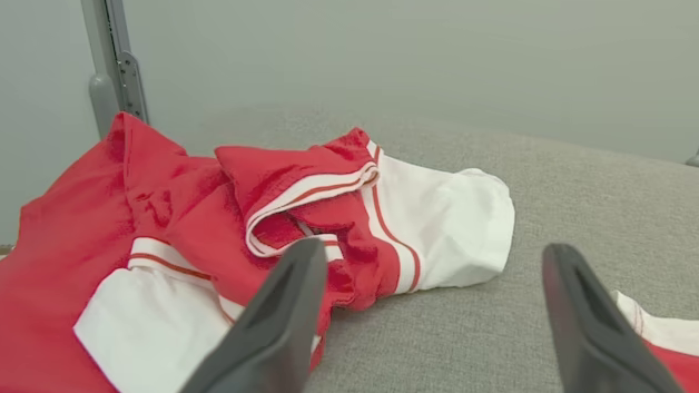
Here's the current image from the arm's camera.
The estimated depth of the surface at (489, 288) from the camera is 31.1cm.
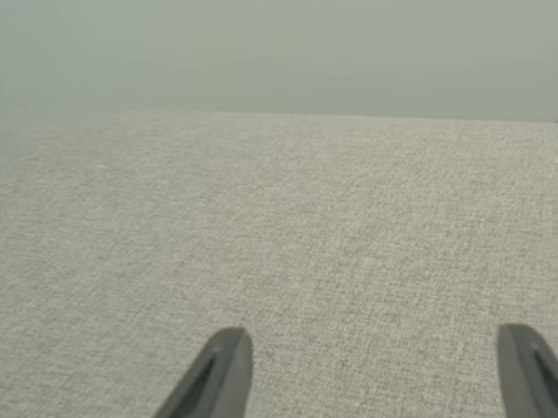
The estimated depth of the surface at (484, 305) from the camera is 20.1cm.
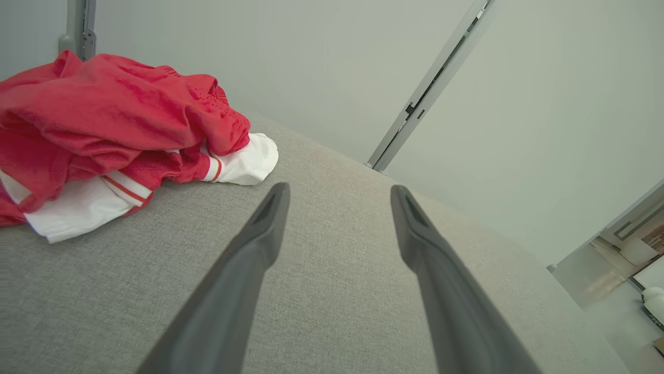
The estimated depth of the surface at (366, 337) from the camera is 23.6cm.
